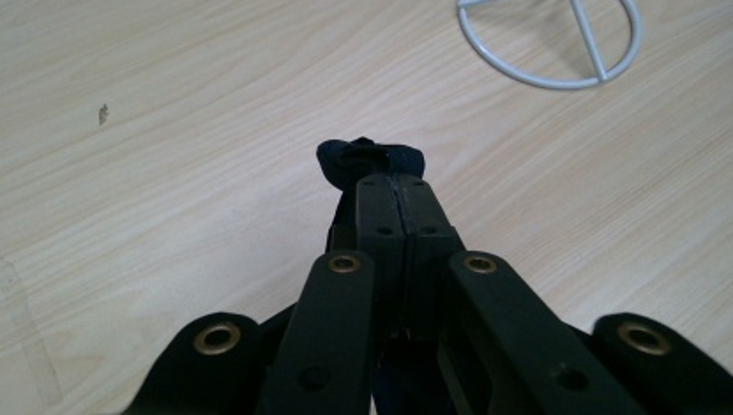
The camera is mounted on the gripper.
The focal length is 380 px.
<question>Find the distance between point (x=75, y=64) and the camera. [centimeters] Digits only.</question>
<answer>26.3</answer>
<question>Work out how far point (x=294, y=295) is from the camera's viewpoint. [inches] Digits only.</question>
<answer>8.4</answer>
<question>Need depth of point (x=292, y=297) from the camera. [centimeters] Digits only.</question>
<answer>21.3</answer>
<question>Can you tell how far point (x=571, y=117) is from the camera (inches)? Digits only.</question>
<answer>10.3</answer>
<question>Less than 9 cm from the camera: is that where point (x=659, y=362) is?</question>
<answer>Yes</answer>
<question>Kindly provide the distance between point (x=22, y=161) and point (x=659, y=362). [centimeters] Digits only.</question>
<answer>31.8</answer>
